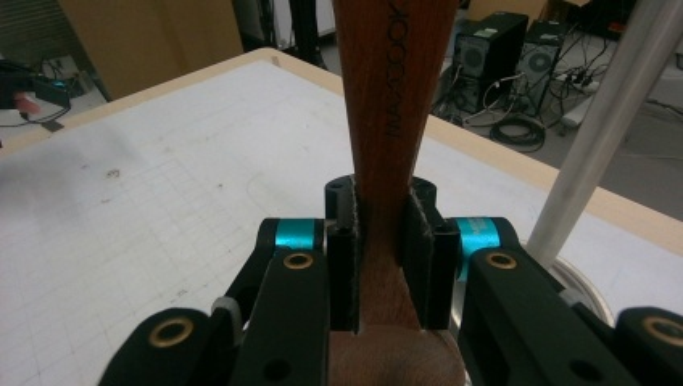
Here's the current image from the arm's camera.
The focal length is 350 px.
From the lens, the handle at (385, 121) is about 8 cm away.
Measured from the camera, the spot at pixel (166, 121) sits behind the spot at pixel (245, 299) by 48 cm.
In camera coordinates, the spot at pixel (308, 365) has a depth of 4 cm.
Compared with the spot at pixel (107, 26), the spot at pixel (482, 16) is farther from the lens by 79 cm.
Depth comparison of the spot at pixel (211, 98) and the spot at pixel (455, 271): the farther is the spot at pixel (211, 98).
